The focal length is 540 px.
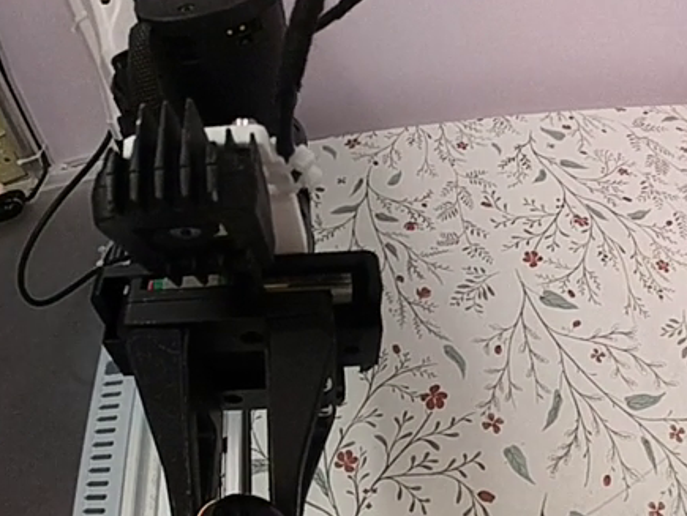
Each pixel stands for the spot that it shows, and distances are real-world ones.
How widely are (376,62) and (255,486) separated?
0.50 meters

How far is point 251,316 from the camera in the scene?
16.4 centimetres

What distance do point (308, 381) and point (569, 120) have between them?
1.858 ft

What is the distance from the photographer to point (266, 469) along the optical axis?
13.54 inches

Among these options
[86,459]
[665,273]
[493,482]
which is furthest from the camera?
[665,273]

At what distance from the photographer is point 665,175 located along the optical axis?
51.7 cm

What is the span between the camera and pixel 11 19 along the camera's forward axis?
0.51 metres

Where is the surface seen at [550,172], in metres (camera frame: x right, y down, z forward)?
(0.217, -0.090, 0.535)

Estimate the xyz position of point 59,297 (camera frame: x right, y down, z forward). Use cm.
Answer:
(-27.6, 3.7, 47.4)

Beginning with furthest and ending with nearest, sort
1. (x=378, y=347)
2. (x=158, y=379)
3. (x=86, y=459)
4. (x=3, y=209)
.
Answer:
(x=3, y=209), (x=86, y=459), (x=378, y=347), (x=158, y=379)

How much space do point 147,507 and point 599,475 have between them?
30.7 cm

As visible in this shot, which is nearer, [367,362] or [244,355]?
[244,355]

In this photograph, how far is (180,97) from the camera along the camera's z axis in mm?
187

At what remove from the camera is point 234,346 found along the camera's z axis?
6.78 inches

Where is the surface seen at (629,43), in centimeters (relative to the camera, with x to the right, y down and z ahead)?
(38.8, -29.1, 62.3)

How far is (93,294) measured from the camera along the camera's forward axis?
172 millimetres

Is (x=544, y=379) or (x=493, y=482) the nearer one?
(x=493, y=482)

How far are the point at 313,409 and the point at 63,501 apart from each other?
0.29 m

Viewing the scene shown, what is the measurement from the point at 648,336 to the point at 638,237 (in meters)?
0.12

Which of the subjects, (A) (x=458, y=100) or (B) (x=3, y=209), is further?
(A) (x=458, y=100)

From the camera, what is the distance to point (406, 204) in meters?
0.52

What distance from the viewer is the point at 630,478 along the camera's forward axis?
30.7 cm

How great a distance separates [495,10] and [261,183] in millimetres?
587
